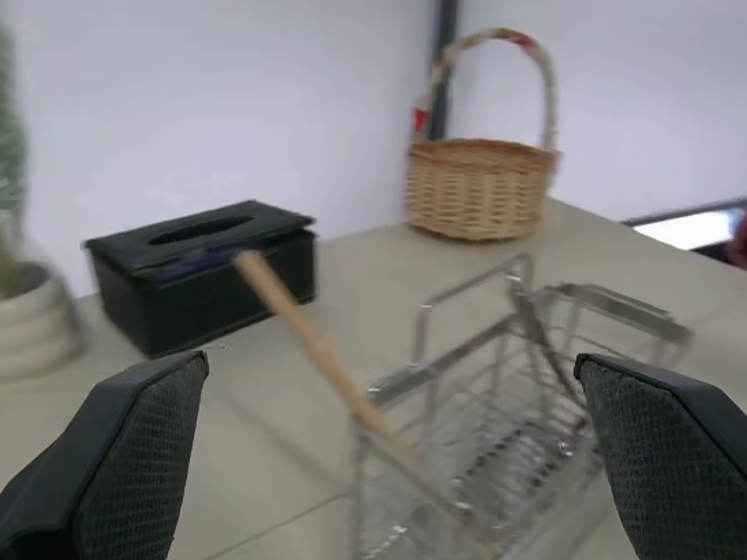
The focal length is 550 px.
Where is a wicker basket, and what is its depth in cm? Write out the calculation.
Location: (471, 189)
Edge pixels: (414, 125), (555, 142)
Apparent size = √((555 − 414)² + (142 − 125)²) = 142 px
Physical size ≈ 19.1 cm
Distance = focal length × physical size ÷ apparent size = 550 × 19.1 ÷ 142 = 74.0 cm
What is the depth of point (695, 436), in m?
0.070
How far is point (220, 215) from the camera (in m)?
0.569
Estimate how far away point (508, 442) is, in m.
0.374
